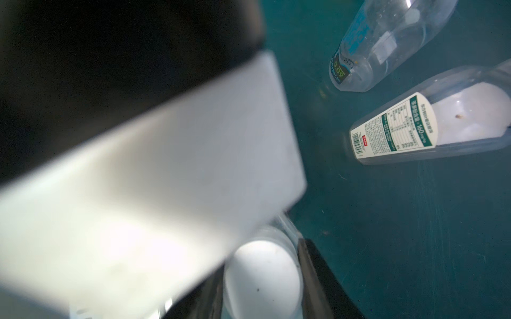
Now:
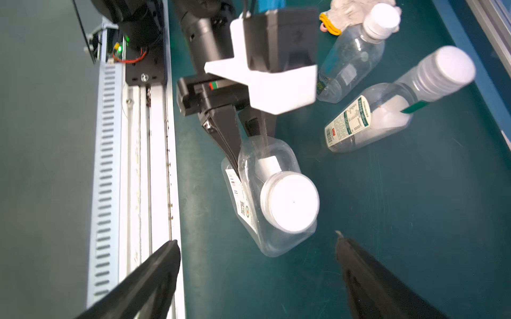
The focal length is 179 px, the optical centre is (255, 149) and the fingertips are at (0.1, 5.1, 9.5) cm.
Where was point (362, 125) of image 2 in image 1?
[418, 143]
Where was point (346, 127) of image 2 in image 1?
[387, 139]
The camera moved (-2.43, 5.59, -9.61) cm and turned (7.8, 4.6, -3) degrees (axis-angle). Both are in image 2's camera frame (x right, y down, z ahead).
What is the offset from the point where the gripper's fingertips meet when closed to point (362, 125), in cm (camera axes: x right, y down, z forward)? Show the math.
Same point in image 1: (418, 143)
Lens distortion: small
With the camera's turn undone = (418, 143) rotated by (-7.8, -4.6, 3) degrees = (394, 175)
Parallax in y = 175 − 125 = 50 px
Pixels from centre = 175 − 149 = 26 px
Depth = (focal length × move down − pixels from centre × move ahead) ÷ parallax = (179 × 5.59 − 26 × (-9.61)) ÷ 50 = (1000.61 − (-249.86)) ÷ 50 = 1250.47 ÷ 50 = 25.0 cm
Right of the camera ≈ 14.8 cm
Down from the camera ≈ -3.1 cm
Offset = (right, down, depth) − fingertips = (14.8, -3.1, 25.0) − (0.1, 5.1, 9.5) = (14.7, -8.2, 15.5) cm
Between the fingers? no
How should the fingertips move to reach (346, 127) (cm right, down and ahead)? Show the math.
Same point in image 1: (387, 139)
Lens distortion: small
With the camera's turn undone = (387, 139) rotated by (-7.8, -4.6, 3) degrees = (366, 170)
Parallax in y = 170 − 127 = 43 px
Pixels from centre = 170 − 149 = 21 px
Depth = (focal length × move down − pixels from centre × move ahead) ÷ parallax = (179 × 5.59 − 21 × (-9.61)) ÷ 43 = (1000.61 − (-201.81)) ÷ 43 = 1202.42 ÷ 43 = 28.0 cm
Right of the camera ≈ 14.3 cm
Down from the camera ≈ -3.2 cm
Offset = (right, down, depth) − fingertips = (14.3, -3.2, 28.0) − (0.1, 5.1, 9.5) = (14.2, -8.3, 18.5) cm
Between the fingers? no
